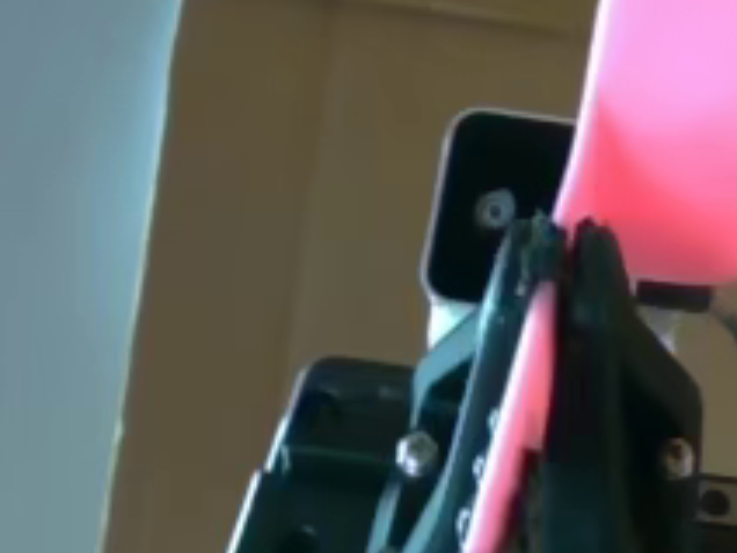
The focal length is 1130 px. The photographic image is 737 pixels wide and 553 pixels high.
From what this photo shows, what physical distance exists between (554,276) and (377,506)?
8.9 centimetres

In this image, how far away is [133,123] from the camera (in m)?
2.48

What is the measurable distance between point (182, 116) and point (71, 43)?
1543 millimetres

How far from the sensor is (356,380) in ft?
0.69

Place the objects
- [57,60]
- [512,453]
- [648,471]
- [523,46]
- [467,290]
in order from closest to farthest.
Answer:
[512,453], [648,471], [467,290], [523,46], [57,60]

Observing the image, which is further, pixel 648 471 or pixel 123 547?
pixel 123 547

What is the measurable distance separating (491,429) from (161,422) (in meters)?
0.94

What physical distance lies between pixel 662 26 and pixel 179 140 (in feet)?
3.08

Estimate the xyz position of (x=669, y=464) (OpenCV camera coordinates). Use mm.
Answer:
(46, 29, 170)

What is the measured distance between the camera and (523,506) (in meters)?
0.13

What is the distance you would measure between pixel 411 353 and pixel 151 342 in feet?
0.75

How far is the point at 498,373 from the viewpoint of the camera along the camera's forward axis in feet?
0.41

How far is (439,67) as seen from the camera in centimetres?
101.0

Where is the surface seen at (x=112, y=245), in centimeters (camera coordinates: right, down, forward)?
(-49.5, -6.5, 247.5)

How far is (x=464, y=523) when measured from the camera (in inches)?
5.37

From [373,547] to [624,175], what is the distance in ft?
0.25

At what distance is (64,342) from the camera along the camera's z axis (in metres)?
2.49

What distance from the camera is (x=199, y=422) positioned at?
3.410ft

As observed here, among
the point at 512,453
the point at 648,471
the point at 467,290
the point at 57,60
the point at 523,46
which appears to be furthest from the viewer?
the point at 57,60

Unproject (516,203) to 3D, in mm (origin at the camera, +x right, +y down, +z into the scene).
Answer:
(30, -15, 225)

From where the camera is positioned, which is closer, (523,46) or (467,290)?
(467,290)

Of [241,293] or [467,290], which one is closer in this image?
[467,290]

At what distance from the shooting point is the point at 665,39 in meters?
0.15
